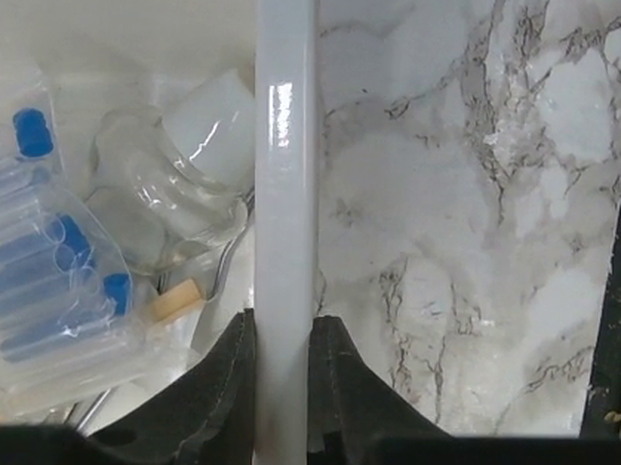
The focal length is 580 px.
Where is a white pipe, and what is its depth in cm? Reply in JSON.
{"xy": [288, 122], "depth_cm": 12.7}
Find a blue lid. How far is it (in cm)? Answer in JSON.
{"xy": [34, 139], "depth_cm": 21.4}
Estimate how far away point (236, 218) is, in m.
0.256
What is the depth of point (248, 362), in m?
0.113
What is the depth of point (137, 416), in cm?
8.5
